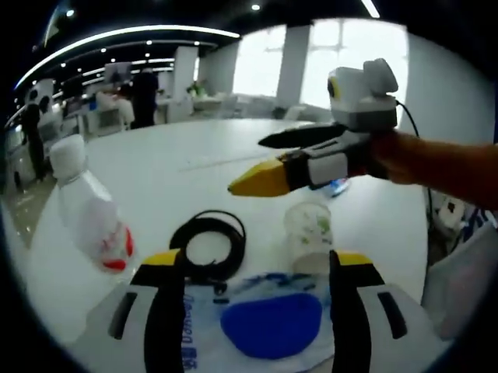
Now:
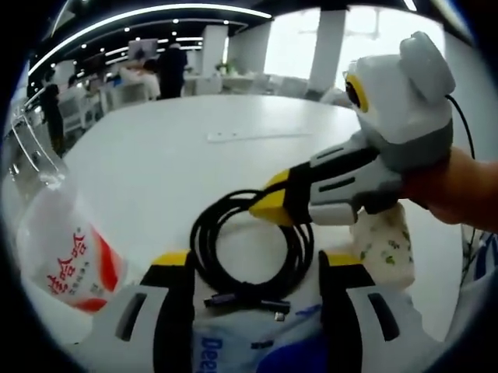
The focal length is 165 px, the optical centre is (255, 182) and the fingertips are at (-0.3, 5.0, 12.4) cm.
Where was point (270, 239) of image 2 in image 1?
[225, 242]
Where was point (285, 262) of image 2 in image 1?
[229, 255]
